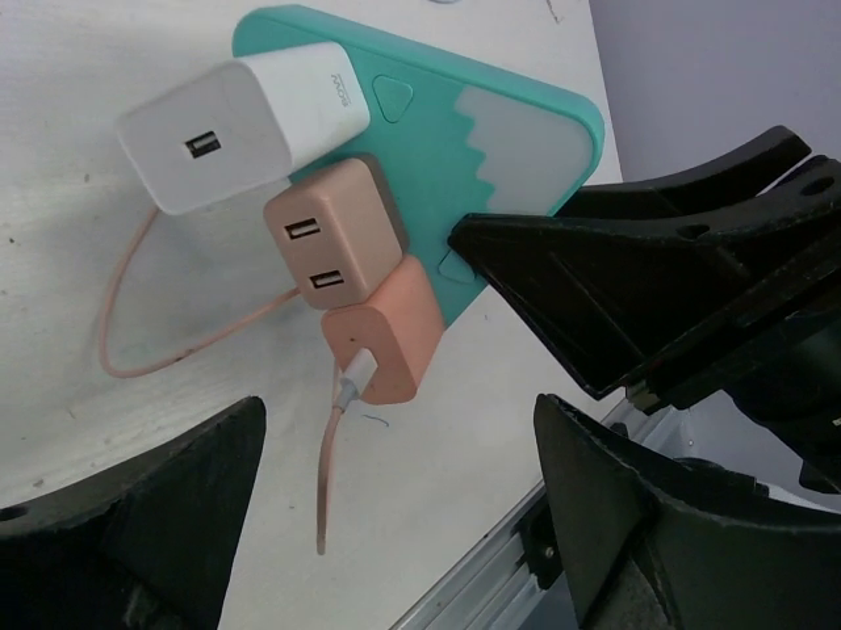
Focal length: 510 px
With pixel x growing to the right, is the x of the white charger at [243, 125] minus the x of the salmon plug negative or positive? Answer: Negative
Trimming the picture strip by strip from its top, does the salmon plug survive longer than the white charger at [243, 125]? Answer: Yes
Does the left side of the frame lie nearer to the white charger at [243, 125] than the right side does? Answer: Yes
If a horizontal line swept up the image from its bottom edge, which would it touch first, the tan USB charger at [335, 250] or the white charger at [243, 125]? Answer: The tan USB charger
